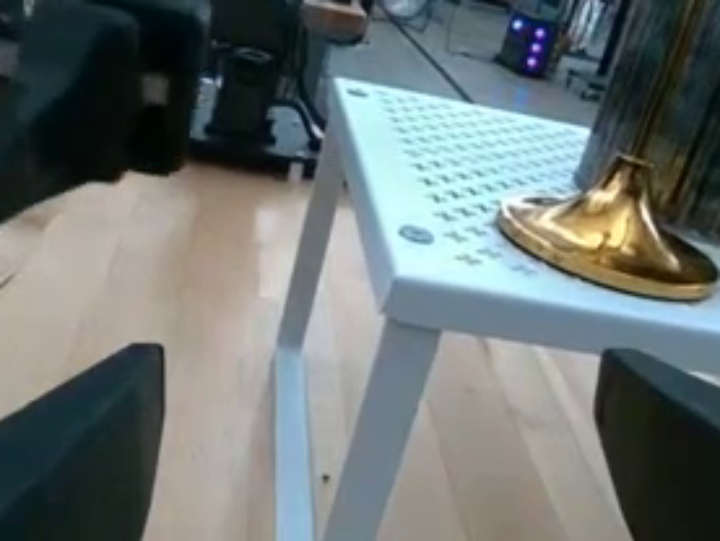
How far away does pixel column 295, row 133 sit from the point where this was shot? ~75.0 cm
checking depth order, pixel column 697, row 139 or pixel column 476, row 477 nearer the camera? pixel column 697, row 139
Q: distance between pixel column 266, row 120 and pixel column 476, row 477? ~42.2 cm
